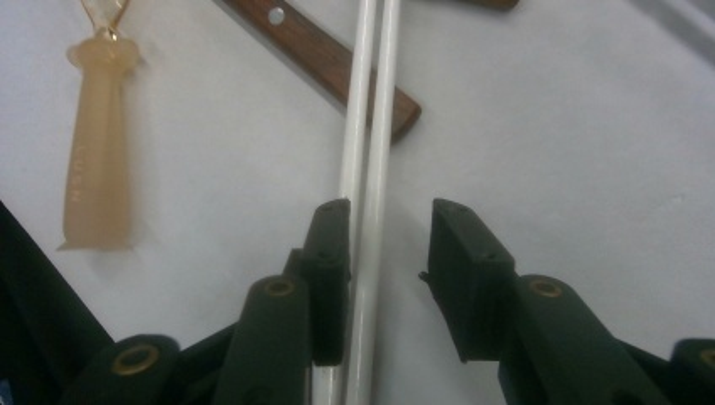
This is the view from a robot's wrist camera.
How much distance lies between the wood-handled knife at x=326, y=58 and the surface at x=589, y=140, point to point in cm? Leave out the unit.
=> 9.4
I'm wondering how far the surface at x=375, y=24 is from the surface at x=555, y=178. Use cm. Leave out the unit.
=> 8.4
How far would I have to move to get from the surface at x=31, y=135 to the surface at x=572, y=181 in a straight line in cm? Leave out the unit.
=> 20.5
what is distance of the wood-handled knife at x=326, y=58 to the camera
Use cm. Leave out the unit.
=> 12.6
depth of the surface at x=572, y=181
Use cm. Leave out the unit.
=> 12.2
